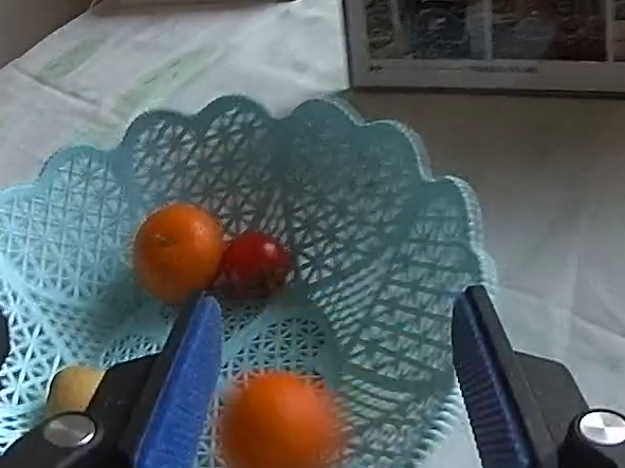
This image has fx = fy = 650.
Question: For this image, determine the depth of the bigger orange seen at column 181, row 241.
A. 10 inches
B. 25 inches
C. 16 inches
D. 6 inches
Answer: A

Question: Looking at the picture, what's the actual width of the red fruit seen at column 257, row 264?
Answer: 1 inch

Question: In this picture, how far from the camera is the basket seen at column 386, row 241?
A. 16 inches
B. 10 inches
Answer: B

